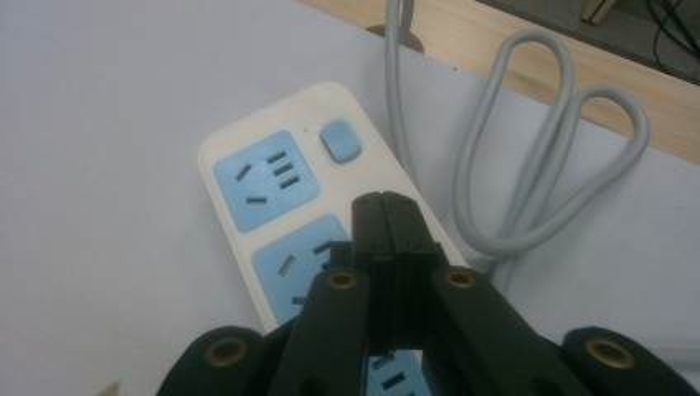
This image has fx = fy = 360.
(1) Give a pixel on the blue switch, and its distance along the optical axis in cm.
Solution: (x=340, y=141), 14.4 cm
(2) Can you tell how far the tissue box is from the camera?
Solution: I don't see a tissue box.
